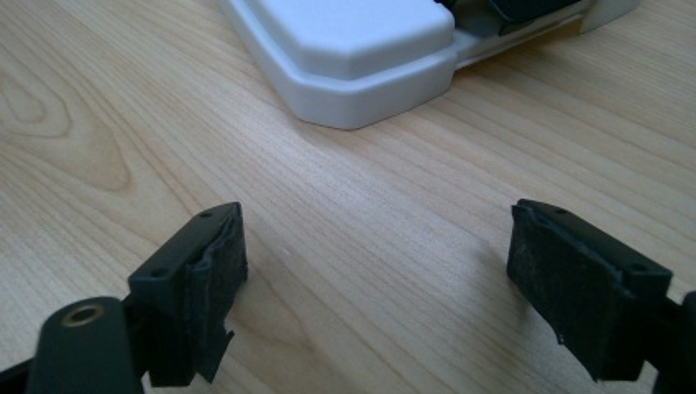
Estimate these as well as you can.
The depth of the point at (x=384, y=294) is 10.3 cm.
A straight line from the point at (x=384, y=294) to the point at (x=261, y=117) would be 7.9 cm long.
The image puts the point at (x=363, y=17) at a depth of 11.7 cm.
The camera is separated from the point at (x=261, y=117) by 13.5 cm.
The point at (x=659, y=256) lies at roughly 10.9 cm from the camera.
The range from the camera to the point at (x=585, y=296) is 6.6 cm.
